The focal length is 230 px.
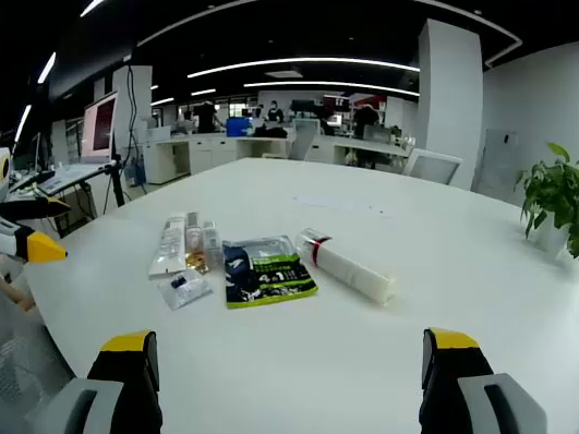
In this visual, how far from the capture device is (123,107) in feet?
10.321

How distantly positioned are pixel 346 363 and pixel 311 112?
575.6 cm

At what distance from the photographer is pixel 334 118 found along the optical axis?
4703 millimetres

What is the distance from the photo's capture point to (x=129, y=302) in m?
0.242

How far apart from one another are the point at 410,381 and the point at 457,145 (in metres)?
2.874

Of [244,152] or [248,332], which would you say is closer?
[248,332]

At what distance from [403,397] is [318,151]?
229.6cm

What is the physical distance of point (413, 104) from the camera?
4.812 metres

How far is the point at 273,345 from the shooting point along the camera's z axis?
0.690 ft

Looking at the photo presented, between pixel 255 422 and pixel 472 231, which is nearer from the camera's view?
pixel 255 422

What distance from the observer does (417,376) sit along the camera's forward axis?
0.533 feet

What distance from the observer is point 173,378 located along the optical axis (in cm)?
15.9

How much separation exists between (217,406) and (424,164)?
1.285 meters

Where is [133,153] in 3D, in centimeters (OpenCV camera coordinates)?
(-270.9, -116.5, 328.4)

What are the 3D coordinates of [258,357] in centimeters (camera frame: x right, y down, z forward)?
(-3.0, 13.6, 19.6)

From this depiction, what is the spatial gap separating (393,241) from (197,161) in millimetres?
2913

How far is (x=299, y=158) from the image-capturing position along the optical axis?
2091mm

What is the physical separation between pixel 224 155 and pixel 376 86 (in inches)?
174.05

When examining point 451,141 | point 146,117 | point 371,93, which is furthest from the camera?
point 371,93

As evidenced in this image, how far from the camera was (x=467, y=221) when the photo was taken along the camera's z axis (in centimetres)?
53.0

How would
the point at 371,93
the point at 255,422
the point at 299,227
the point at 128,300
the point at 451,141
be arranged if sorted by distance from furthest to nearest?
1. the point at 371,93
2. the point at 451,141
3. the point at 299,227
4. the point at 128,300
5. the point at 255,422

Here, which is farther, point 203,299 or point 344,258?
point 344,258

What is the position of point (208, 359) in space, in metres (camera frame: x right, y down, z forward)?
(-0.080, 0.139, 0.187)
